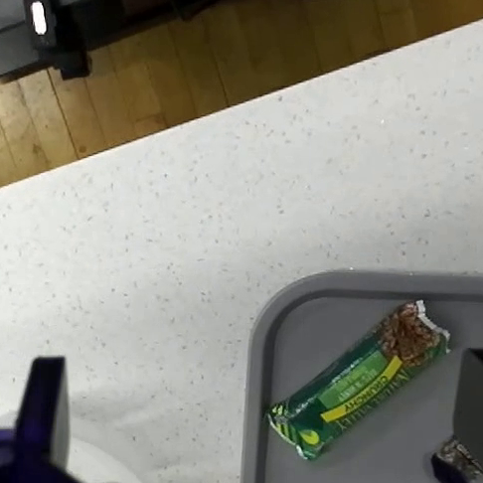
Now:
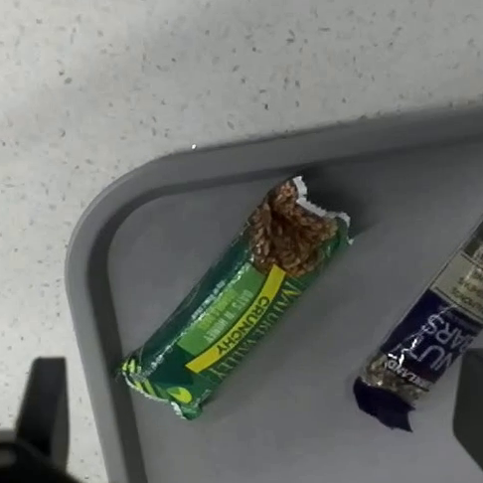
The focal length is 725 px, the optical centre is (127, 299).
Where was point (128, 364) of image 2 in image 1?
[277, 408]
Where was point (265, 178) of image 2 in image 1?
[397, 298]
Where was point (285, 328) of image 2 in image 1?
[387, 408]
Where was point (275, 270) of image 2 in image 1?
[395, 359]
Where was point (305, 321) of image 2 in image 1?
[402, 405]
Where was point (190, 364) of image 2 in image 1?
[323, 414]
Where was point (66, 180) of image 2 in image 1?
[263, 274]
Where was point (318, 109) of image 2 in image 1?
[437, 261]
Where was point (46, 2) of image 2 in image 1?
[281, 163]
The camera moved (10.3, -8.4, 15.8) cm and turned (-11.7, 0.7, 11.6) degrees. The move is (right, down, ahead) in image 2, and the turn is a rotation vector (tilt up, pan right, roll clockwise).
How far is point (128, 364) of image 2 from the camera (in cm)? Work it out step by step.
In image 1: (277, 408)
Lens distortion: small
With the camera's turn undone = (277, 408) rotated by (11.7, -0.7, -11.6) degrees = (271, 229)
Disparity in x = 271 - 128 = 143 px
Pixels from centre = 271 - 127 = 144 px
Depth = (focal length × move right - pixels from centre × move ahead) / disparity = (725 × 10.3 - 144 × 15.8) / 143 = (7467.5 - 2275.2) / 143 = 5192.3 / 143 = 36.3 cm
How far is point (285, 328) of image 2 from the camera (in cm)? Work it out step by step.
In image 1: (387, 408)
Lens distortion: small
With the camera's turn undone = (387, 408) rotated by (11.7, -0.7, -11.6) degrees = (378, 207)
Disparity in y = 207 - 328 = -121 px
Pixels from centre = 207 - 299 = -92 px
Depth = (focal length × move down - pixels from centre × move ahead) / disparity = (725 × (-8.4) - (-92) × 15.8) / (-121) = (-6090 - (-1453.6)) / (-121) = -4636.4 / (-121) = 38.3 cm
